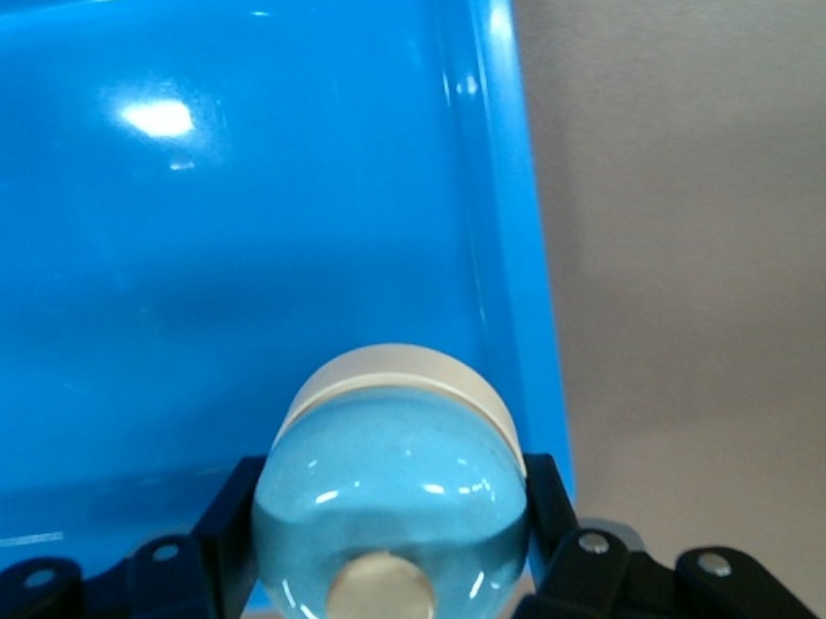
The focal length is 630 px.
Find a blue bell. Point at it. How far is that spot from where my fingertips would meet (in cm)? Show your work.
Where the fingertips would meet: pixel (395, 480), depth ≈ 16.4 cm
Blue bell: pixel (391, 514), depth ≈ 11.7 cm
Forward = object depth - fingertip depth = 11.7 - 16.4 = -4.7 cm
Right of the fingertips ≈ 0.2 cm
Down from the fingertips ≈ -1.1 cm
Total distance = sqrt(forward^2 + right^2 + down^2) = sqrt((-4.7)^2 + 0.2^2 + (-1.1)^2) = 4.8 cm
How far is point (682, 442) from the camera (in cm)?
25.6
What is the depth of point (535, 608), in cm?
8.8
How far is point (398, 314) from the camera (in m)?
0.247
